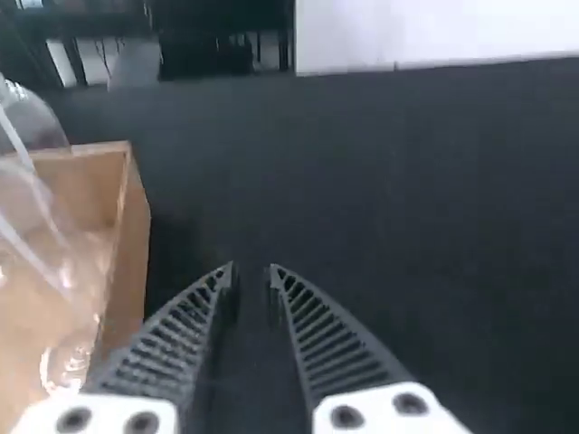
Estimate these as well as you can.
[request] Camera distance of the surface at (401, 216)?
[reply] 26.8 cm
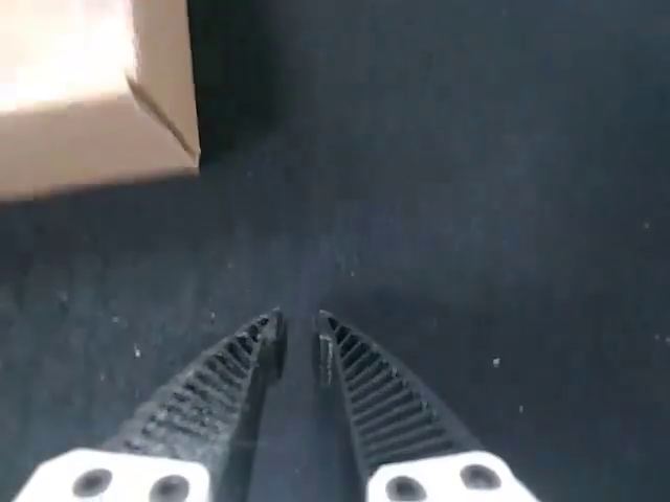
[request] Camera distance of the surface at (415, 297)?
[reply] 17.6 cm
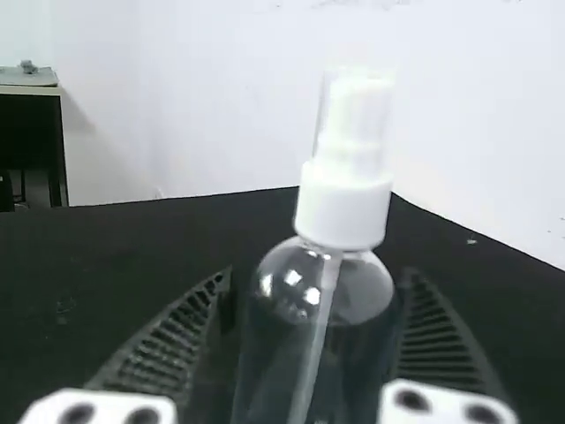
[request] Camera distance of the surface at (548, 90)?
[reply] 33.6 cm
